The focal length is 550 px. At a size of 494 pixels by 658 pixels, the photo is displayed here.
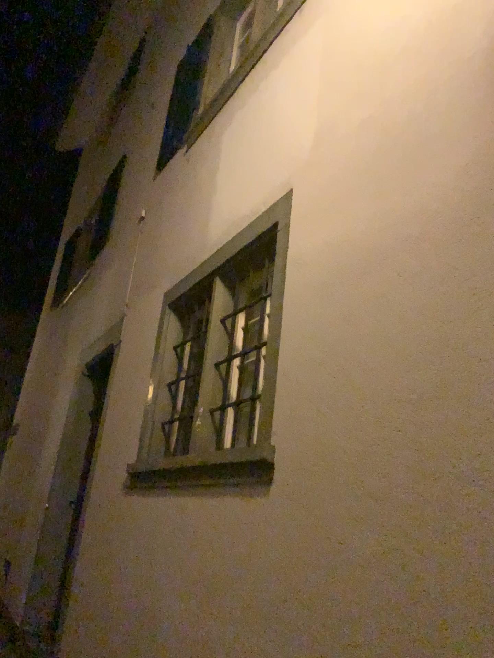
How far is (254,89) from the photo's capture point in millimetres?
3803

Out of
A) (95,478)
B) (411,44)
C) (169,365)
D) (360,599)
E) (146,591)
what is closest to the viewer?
(360,599)

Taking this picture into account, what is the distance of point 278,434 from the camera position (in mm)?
2377

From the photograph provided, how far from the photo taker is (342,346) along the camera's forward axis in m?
2.12

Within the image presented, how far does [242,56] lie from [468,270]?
3.12m

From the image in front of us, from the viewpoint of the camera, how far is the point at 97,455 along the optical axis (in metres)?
4.87

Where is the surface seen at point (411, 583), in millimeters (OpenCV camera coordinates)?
(461, 728, 1527)

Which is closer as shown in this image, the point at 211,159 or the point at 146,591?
the point at 146,591

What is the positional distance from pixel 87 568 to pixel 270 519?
267 centimetres

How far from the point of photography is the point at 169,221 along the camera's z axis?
194 inches

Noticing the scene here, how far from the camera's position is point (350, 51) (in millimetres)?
2668

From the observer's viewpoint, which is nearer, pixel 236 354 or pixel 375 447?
pixel 375 447

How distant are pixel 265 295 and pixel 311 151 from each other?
31.9 inches

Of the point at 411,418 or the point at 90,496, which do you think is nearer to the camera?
the point at 411,418

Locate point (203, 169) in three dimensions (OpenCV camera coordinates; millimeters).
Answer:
(-342, -1220, 4391)

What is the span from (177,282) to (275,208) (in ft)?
4.18

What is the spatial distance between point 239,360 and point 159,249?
2167 millimetres

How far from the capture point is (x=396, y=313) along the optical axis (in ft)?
6.19

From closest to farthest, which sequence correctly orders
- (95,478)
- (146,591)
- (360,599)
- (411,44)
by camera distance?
(360,599), (411,44), (146,591), (95,478)

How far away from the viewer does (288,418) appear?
2332 millimetres

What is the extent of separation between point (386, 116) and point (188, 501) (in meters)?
2.13

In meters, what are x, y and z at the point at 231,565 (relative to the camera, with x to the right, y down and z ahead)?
(-0.06, 1.06, 2.39)

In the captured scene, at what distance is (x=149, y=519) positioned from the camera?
3.35 metres
